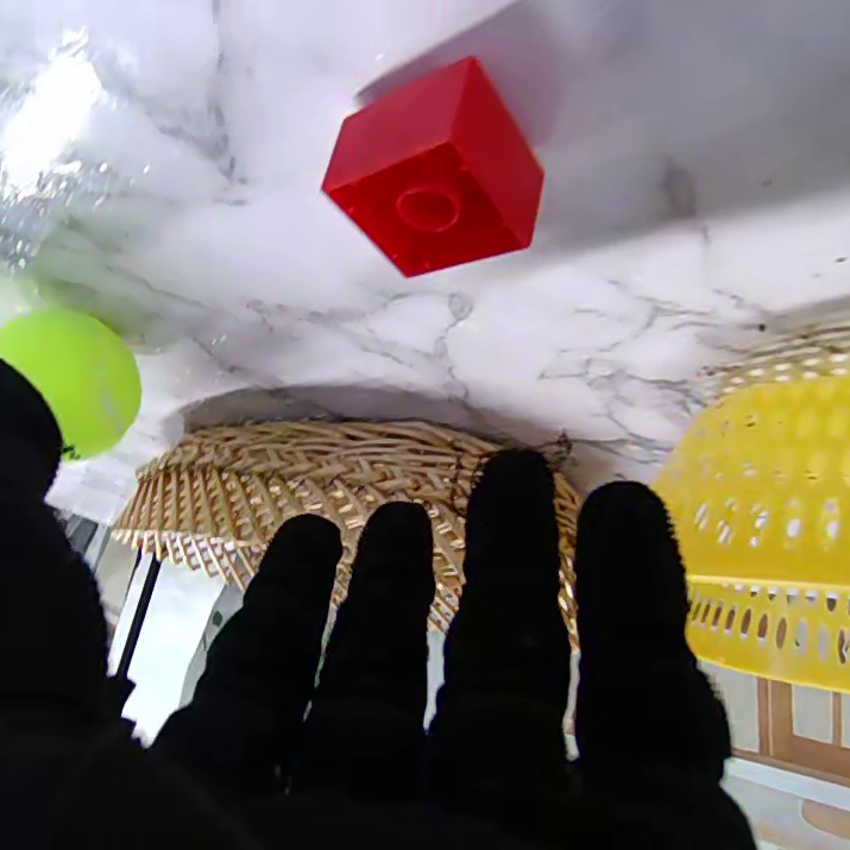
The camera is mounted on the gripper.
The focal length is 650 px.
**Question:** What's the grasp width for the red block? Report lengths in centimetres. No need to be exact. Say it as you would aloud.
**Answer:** four centimetres

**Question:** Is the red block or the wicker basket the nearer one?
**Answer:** the red block

